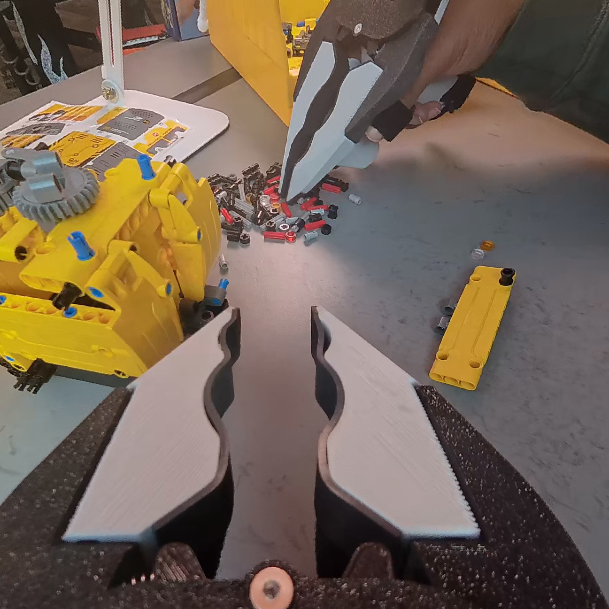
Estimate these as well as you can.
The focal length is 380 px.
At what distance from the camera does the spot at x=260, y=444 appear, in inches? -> That's 7.1 inches.
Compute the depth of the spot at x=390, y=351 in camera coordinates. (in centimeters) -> It's roughly 22.0 centimeters from the lens.
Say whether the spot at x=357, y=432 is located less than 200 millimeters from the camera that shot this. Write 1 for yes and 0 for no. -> 1
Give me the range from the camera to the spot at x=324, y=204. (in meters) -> Around 0.315 meters.
